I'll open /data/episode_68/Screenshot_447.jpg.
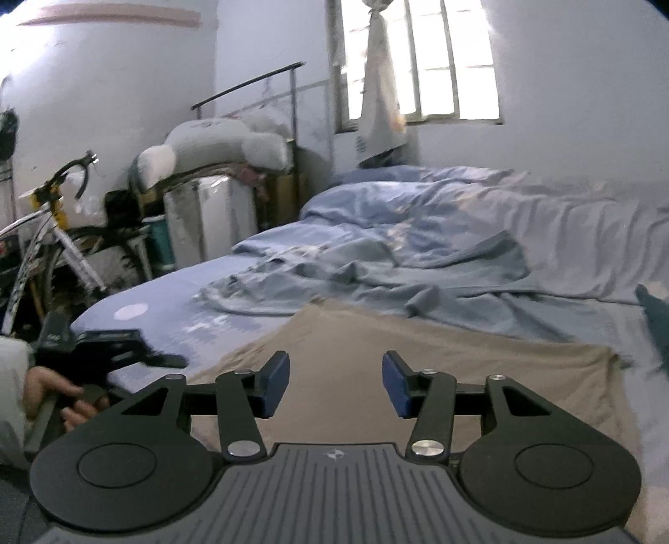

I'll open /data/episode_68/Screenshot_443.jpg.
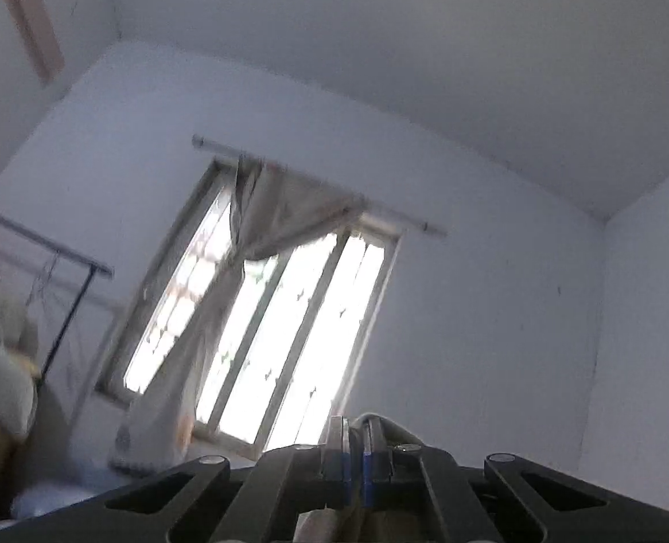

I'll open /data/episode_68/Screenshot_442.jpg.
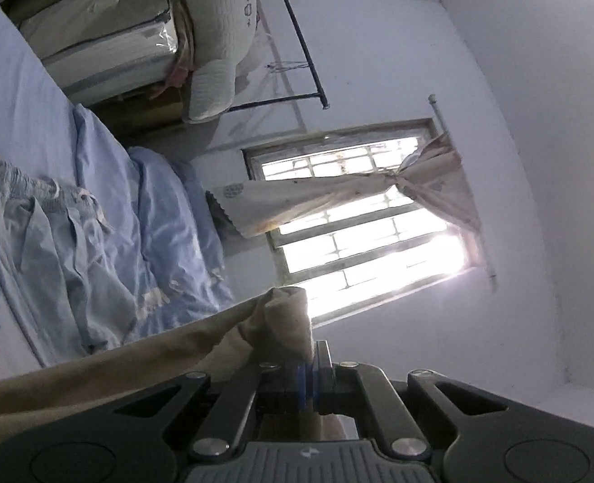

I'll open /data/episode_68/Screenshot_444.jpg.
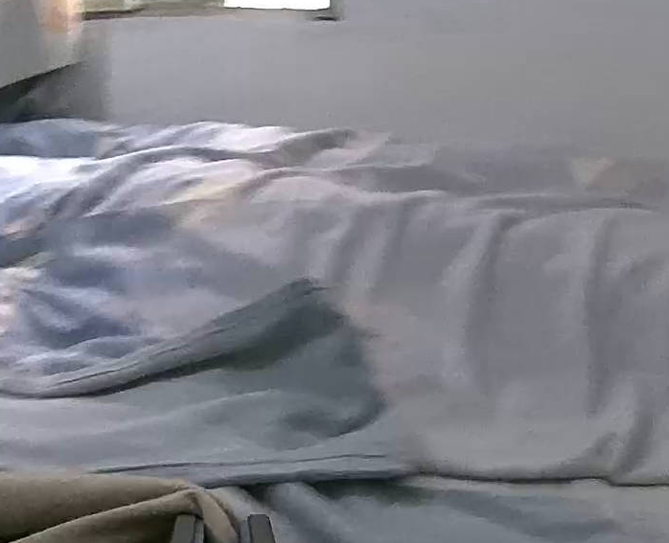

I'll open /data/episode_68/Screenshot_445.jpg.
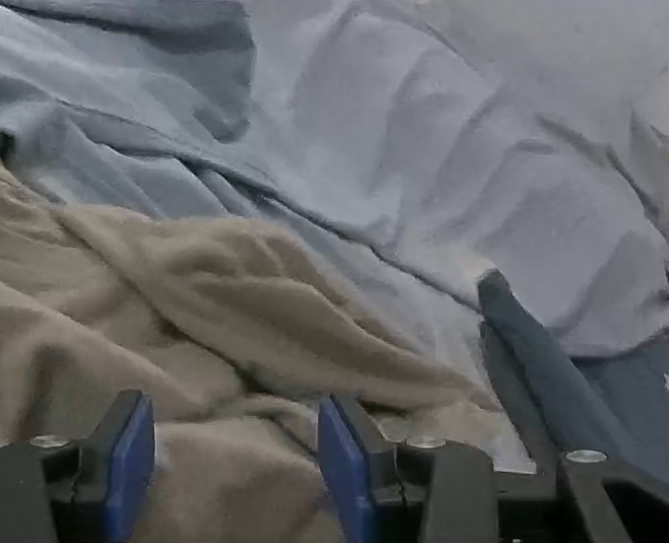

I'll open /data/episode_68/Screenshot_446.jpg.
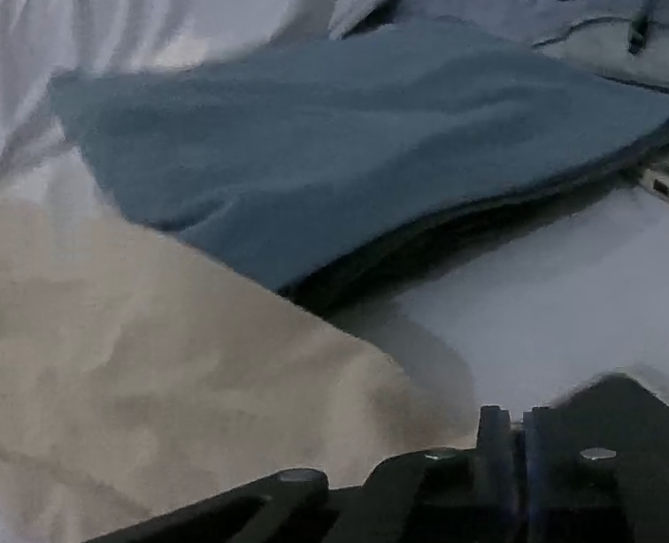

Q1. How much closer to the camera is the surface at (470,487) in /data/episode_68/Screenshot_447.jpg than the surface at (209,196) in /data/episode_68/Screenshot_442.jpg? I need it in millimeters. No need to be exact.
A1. 1431

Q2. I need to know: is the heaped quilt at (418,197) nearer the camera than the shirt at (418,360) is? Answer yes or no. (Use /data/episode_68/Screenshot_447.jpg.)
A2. no

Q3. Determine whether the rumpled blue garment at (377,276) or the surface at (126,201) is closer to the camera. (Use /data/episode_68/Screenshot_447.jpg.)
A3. rumpled blue garment at (377,276)

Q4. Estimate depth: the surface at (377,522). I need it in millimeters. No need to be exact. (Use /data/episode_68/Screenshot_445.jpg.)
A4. 95

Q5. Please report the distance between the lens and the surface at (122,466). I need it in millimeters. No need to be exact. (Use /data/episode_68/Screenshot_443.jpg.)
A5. 1227

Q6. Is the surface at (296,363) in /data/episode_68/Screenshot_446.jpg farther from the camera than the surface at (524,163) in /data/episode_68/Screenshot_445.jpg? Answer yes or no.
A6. no

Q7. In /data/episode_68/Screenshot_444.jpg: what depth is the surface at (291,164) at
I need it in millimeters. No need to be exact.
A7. 1048

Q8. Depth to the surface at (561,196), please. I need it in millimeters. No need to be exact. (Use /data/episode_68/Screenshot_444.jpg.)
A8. 961

